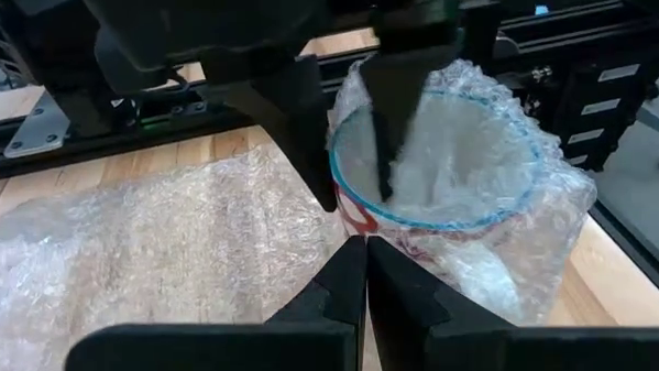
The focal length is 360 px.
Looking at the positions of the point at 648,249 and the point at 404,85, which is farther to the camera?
the point at 648,249

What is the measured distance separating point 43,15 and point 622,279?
43.0 cm

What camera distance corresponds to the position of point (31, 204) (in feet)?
1.026

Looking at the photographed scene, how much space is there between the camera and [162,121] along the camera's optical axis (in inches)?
13.57

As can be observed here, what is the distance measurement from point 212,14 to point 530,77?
1.255 ft

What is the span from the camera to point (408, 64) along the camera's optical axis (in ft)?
0.441

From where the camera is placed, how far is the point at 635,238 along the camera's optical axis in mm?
236

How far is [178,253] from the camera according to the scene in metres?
0.258

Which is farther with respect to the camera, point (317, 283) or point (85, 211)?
point (85, 211)

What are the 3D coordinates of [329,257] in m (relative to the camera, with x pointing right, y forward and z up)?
(0.000, 0.244, -0.049)

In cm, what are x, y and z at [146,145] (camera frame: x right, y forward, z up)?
(-17.6, 34.6, 3.8)

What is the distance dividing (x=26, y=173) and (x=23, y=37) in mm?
143

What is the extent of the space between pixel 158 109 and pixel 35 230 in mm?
147

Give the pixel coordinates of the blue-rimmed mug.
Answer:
[443, 166]

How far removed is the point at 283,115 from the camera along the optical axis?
15.7 centimetres

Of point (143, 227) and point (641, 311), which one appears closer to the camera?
point (641, 311)

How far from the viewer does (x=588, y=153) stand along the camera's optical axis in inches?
18.04

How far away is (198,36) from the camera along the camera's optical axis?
3.64 inches
